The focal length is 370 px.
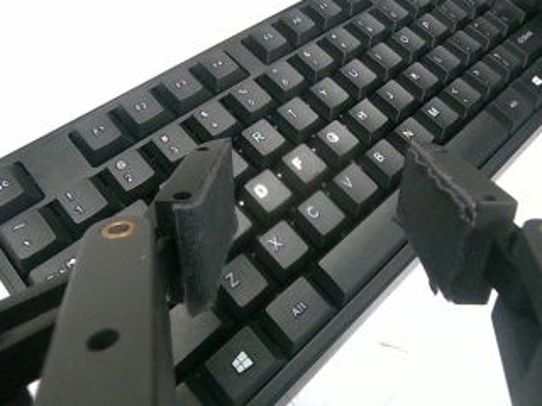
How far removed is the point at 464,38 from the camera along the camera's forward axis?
0.603 feet

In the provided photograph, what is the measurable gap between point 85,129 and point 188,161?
0.069 meters

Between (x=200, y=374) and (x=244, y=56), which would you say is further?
(x=244, y=56)

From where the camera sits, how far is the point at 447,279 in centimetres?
8.2

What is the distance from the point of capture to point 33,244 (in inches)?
4.83

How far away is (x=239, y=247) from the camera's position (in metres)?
0.131

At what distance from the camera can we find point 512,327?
67 mm

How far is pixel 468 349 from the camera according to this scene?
131 mm

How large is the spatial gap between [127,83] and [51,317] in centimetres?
13.5

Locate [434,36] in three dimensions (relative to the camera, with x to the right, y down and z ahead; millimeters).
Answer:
(84, -85, 182)

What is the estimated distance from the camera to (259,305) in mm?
123

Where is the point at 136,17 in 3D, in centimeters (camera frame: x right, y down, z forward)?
(-7.2, -10.0, 20.0)

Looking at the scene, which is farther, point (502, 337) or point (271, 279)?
point (271, 279)

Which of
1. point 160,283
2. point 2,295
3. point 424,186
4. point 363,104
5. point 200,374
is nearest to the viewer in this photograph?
point 160,283

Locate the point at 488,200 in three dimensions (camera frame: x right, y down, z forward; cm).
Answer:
(4.6, -0.1, 7.5)

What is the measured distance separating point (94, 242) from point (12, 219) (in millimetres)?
75

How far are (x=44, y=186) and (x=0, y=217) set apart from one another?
16mm

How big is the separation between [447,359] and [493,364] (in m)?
0.017

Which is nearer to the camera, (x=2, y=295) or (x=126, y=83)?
(x=2, y=295)

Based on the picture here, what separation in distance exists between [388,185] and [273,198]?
0.047 meters

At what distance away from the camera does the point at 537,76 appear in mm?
176

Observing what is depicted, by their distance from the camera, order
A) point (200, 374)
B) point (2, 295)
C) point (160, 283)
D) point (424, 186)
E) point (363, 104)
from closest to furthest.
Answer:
point (160, 283)
point (424, 186)
point (200, 374)
point (2, 295)
point (363, 104)

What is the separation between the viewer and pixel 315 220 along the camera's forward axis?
13.4cm
